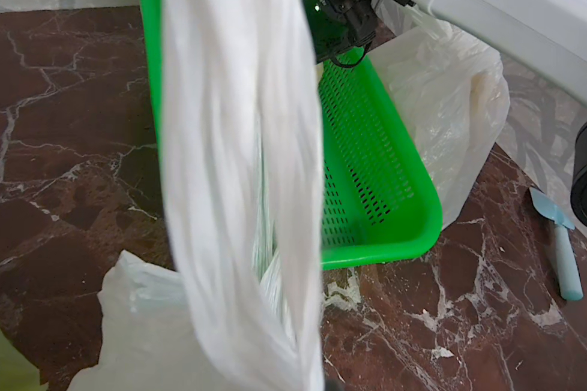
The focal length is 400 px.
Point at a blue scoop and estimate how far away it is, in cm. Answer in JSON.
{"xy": [563, 249], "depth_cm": 58.4}
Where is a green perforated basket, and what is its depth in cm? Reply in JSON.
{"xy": [383, 207], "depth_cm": 45.9}
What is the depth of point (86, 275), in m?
0.333
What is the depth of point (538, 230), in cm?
62.7
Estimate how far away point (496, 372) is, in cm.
44.0
